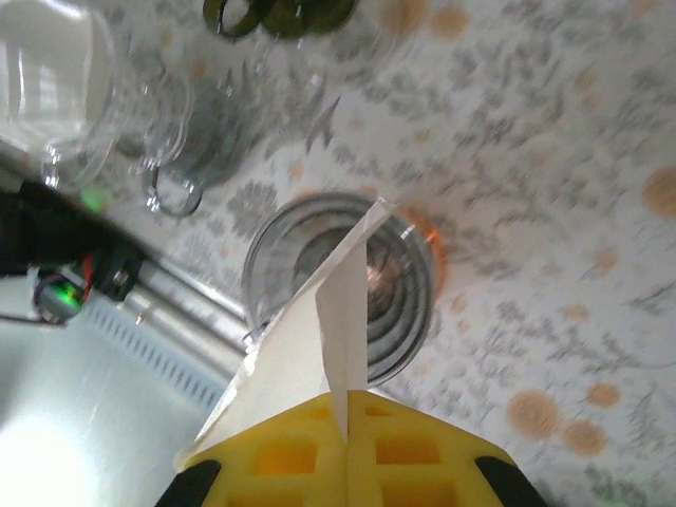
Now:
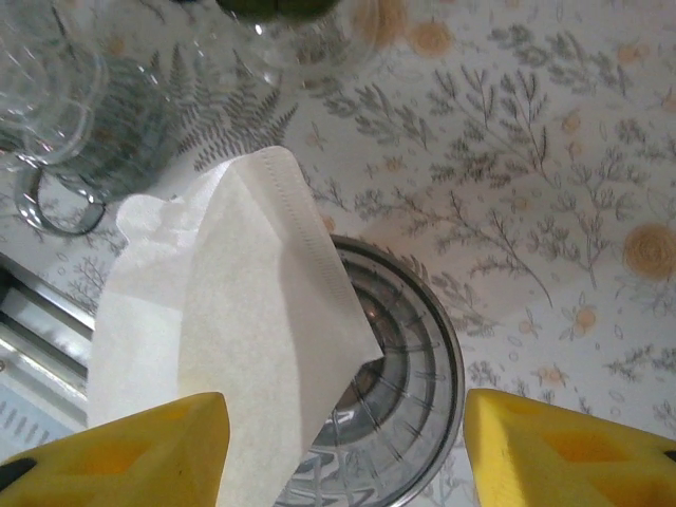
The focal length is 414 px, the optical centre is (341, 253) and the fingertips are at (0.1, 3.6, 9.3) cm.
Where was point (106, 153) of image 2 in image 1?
[198, 153]
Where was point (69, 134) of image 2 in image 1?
[172, 142]
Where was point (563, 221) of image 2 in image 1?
[580, 172]
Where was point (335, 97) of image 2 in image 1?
[370, 86]
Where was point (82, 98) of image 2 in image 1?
[179, 115]
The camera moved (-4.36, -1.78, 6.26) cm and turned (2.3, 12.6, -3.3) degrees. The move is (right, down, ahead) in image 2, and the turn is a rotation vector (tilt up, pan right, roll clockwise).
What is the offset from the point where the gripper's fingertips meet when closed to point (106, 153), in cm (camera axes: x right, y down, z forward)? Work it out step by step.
Same point in image 1: (198, 153)
Lens distortion: small, but there's too little parallax to triangulate reliably
Estimated depth: about 26.3 cm
Right of the camera: about -15.1 cm
Down from the camera: about -6.4 cm
Offset = (right, down, depth) - fingertips = (-15.1, -6.4, 26.3) - (0.1, 3.6, 9.3) = (-15.2, -10.0, 17.0) cm
If I closed now, would that point be between the fingertips? no
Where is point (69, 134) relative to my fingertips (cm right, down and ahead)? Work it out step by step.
Same point in image 1: (172, 142)
Lens distortion: small
Corrected for the turn = (172, 142) rotated by (-2.3, -12.6, 3.3) degrees = (63, 134)
Disparity in x = 63 - 69 = -6 px, too small to triangulate
Estimated depth: about 22.6 cm
Right of the camera: about -15.1 cm
Down from the camera: about -6.6 cm
Offset = (right, down, depth) - fingertips = (-15.1, -6.6, 22.6) - (0.1, 3.6, 9.3) = (-15.2, -10.2, 13.3) cm
If I closed now, would that point be between the fingertips? no
